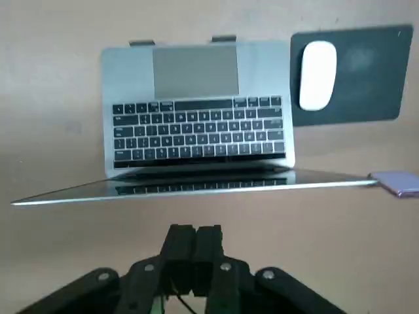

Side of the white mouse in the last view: right.
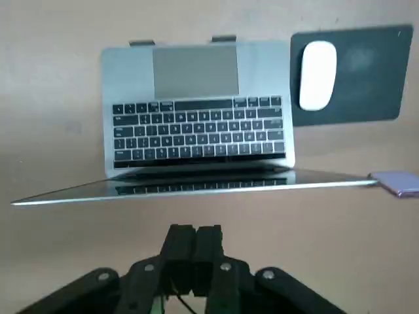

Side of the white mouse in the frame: right.
